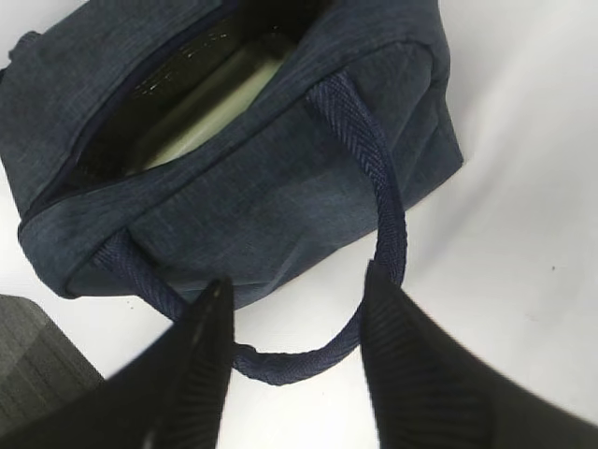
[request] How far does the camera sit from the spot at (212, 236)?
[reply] 20.4 cm.
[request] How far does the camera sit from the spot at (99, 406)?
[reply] 6.6 cm.
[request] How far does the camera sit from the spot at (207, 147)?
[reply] 18.7 cm.
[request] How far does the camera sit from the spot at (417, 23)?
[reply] 20.1 cm.
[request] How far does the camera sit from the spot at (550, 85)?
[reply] 34.5 cm.
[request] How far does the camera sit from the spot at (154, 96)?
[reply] 30.3 cm.
